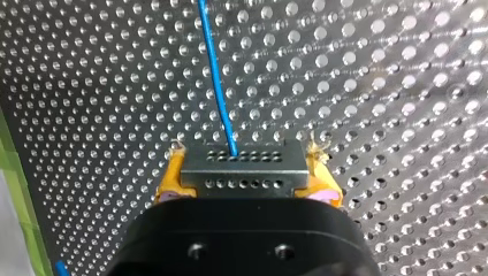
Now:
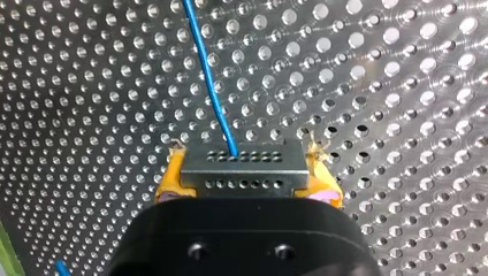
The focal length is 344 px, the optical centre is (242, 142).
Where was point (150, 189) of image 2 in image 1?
hidden
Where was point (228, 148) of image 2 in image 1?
on the gripper
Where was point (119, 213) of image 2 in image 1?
hidden
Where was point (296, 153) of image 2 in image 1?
on the gripper
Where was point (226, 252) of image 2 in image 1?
on the gripper
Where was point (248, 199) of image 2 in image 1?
on the gripper
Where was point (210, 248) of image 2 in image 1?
on the gripper
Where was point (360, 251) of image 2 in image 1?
on the gripper
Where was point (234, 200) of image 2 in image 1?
on the gripper
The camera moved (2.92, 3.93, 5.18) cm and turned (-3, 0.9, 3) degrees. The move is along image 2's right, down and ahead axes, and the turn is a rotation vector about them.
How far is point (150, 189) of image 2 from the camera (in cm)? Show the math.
Match in image 1: hidden, so can't triangulate
Estimated depth ≈ 33.1 cm
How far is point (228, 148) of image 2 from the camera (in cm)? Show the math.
Match in image 1: it moves with the camera, so can't triangulate
Estimated depth ≈ 12.9 cm
